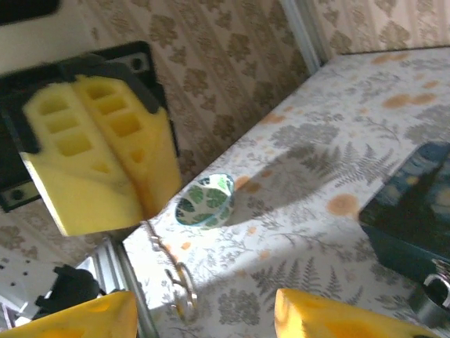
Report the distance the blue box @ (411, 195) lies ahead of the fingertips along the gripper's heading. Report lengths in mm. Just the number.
194
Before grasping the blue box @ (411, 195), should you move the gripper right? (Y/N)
Y
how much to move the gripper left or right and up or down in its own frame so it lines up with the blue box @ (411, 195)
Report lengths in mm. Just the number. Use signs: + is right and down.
(205, 60)
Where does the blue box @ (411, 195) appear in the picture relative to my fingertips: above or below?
above
